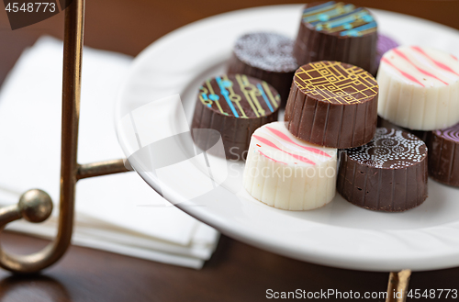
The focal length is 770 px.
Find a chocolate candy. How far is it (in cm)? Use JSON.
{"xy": [332, 105], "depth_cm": 24.4}
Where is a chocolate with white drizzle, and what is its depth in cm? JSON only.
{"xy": [385, 172], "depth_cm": 24.6}
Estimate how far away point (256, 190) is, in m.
0.245
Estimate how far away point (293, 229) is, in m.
0.227
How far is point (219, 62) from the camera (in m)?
0.324
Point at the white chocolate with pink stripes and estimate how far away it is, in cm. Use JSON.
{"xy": [289, 170], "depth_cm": 23.9}
